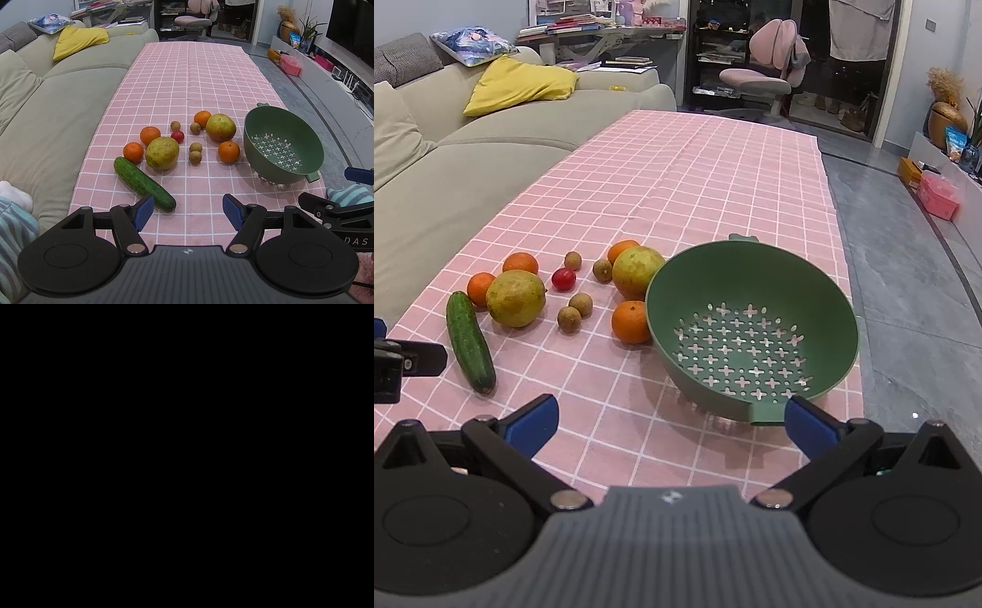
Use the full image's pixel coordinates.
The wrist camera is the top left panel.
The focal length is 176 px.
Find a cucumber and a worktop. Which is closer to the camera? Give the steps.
Cucumber: pixel (144, 183), depth ≈ 29.0 cm
Worktop: pixel (210, 77), depth ≈ 60.7 cm
Compare the depths: 29.0 < 60.7
Answer: cucumber
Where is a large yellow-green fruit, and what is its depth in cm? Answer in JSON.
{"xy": [221, 127], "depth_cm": 36.2}
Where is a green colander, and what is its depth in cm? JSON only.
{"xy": [284, 145], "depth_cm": 40.2}
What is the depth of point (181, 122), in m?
0.44
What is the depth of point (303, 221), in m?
0.07
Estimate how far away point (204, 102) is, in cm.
49.7
